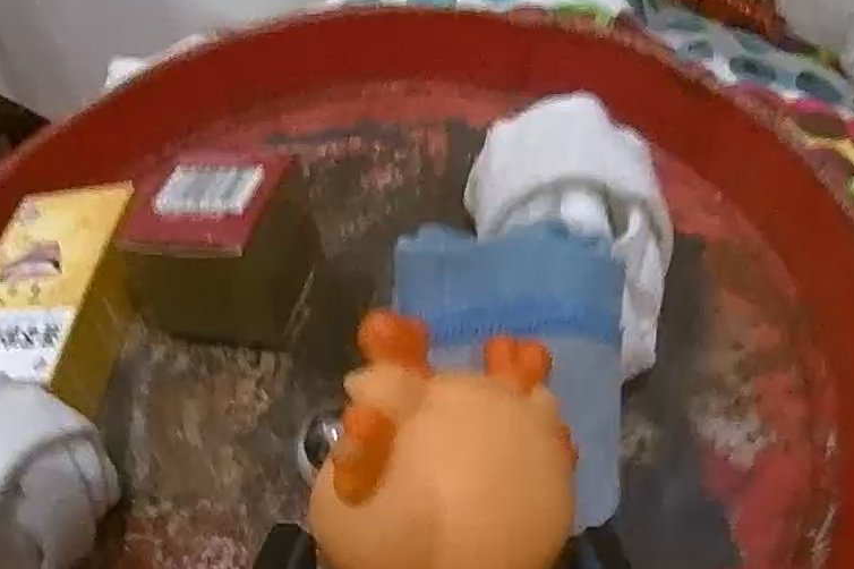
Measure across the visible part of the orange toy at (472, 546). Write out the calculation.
Real span ~ 4.0 cm
Endpoints: (318, 545), (562, 547)
Span in pixels = sqrt((562 - 318)**2 + (547 - 545)**2) = 244 px
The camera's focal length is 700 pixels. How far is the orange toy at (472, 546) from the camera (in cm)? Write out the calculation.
Depth = focal length * real span / span in pixels = 700 * 4.0 / 244 = 11.5 cm
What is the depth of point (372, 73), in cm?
29.1
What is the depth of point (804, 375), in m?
0.192
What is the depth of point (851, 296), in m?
0.181
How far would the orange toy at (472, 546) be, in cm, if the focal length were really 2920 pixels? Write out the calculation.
Depth = focal length * real span / span in pixels = 2920 * 4.0 / 244 = 47.9 cm
